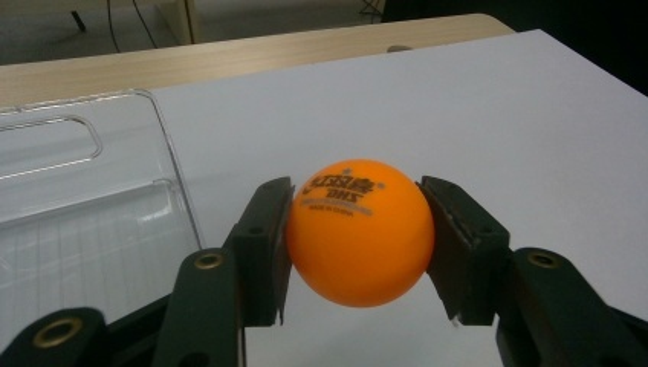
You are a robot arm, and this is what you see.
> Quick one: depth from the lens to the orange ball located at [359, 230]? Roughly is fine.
7 centimeters.
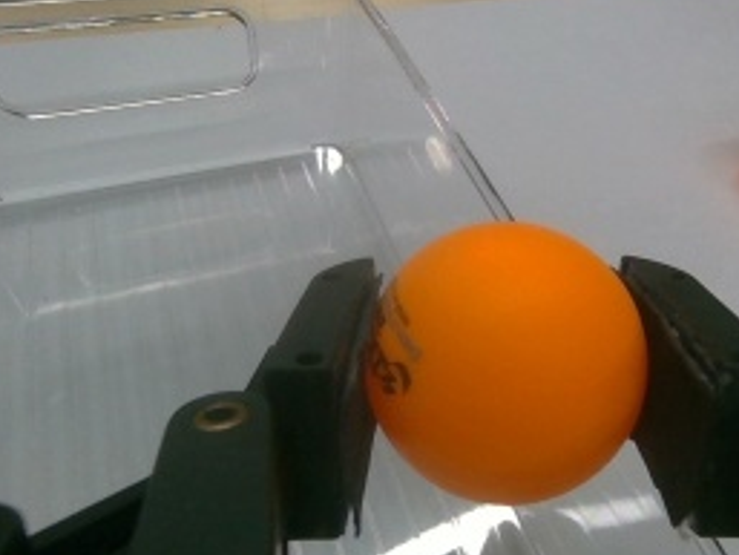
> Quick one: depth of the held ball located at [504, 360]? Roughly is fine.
7 centimeters.
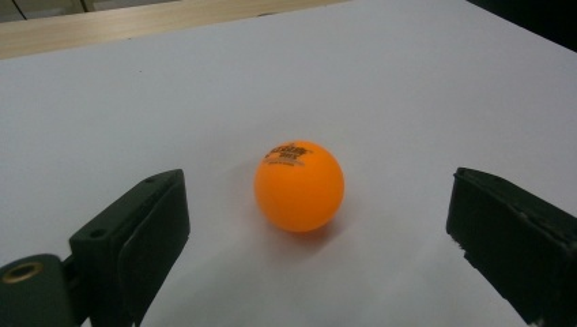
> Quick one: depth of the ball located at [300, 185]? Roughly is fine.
12 centimeters.
